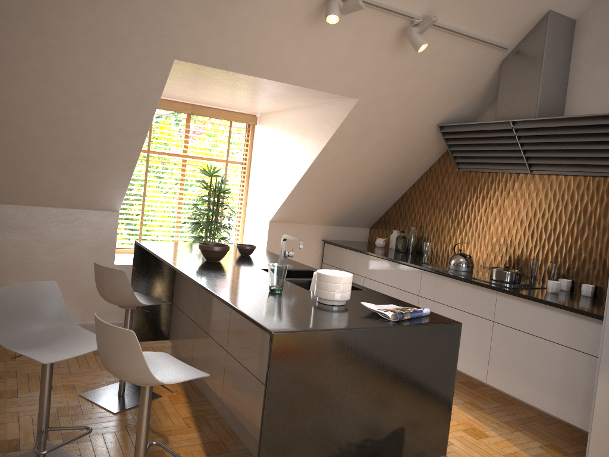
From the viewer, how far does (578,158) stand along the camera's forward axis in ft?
12.2

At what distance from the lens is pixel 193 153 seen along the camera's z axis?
555 centimetres

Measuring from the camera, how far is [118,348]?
2025 mm

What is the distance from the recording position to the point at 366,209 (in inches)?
219

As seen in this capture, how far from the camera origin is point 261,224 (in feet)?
17.9

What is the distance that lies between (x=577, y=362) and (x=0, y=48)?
382 centimetres

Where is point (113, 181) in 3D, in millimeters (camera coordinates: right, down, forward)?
(-1533, -200, 4226)

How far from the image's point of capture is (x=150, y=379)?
2030mm

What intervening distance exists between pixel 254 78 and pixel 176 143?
1.90 m

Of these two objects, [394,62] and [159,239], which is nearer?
[394,62]

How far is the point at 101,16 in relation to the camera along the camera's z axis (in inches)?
118

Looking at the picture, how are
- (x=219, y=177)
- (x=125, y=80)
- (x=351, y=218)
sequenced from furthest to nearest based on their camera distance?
(x=351, y=218) → (x=219, y=177) → (x=125, y=80)

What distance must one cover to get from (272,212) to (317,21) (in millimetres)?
2292

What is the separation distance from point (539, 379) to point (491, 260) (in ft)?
4.26

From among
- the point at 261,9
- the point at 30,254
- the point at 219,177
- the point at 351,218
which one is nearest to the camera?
the point at 261,9

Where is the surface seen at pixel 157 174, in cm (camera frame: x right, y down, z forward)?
(-148, -32, 530)

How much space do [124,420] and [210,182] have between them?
2552 mm

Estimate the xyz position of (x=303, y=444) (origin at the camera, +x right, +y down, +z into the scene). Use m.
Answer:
(0.00, 0.94, 2.09)

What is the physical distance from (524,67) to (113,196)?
340 cm

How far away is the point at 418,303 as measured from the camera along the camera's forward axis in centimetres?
429

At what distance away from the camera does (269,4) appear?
126 inches

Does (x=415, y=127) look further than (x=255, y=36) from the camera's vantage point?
Yes

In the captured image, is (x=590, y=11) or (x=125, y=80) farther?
(x=590, y=11)
